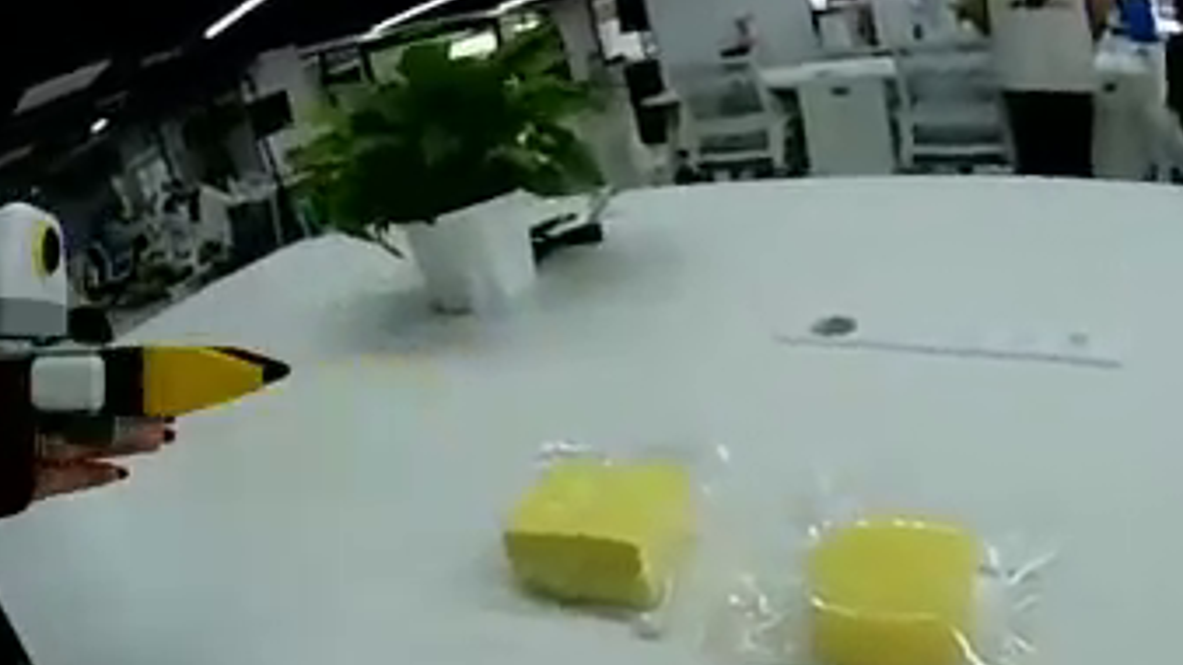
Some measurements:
Question: If you scatter-plot the objects' pixel coordinates on matplotlib's default y-up axes without inverting them, which of the potted plant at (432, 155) or the yellow silicone block at (603, 530) is plotted higher?
Answer: the yellow silicone block

Question: At a constant speed, which of the yellow silicone block at (603, 530) or the potted plant would the camera reach sooner if heading straight for it?
Answer: the yellow silicone block

